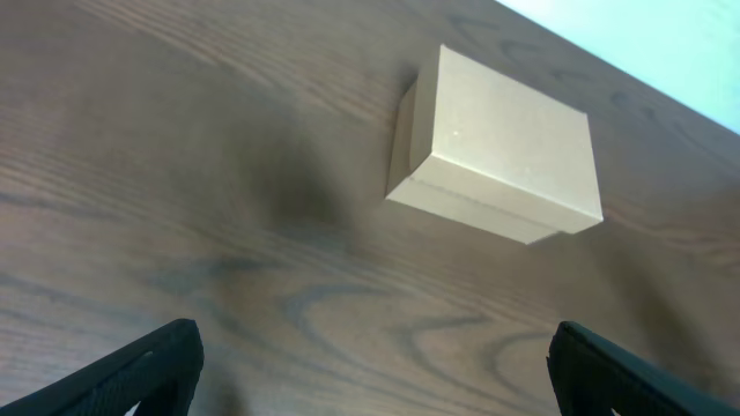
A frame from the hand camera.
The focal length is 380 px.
### Distance of the box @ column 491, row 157 from the gripper fingertips? Tell me briefly.
roughly 10.7 inches

